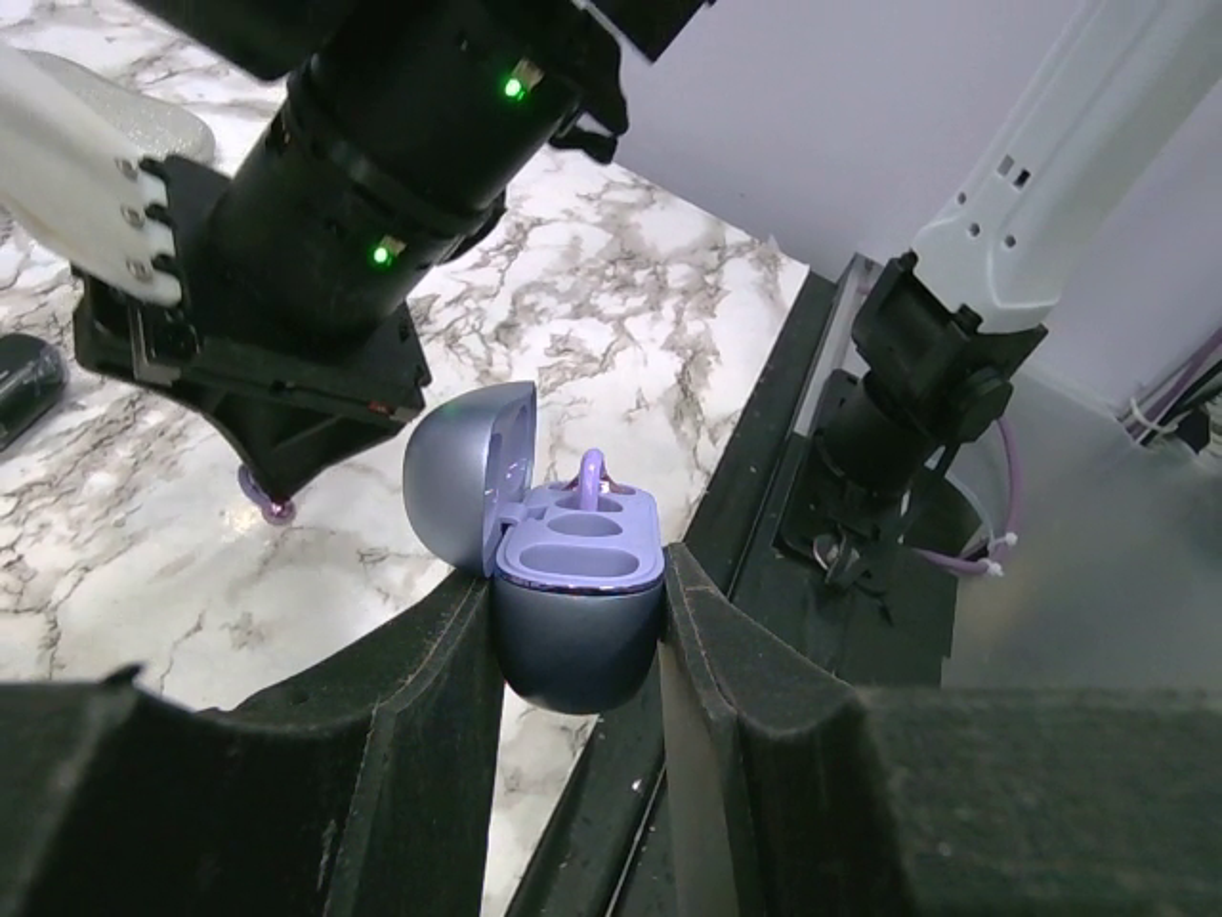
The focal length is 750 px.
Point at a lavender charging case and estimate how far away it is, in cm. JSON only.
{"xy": [575, 572], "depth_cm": 11.5}
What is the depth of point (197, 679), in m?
0.278
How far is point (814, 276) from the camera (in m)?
0.673
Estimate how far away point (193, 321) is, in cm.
18.9
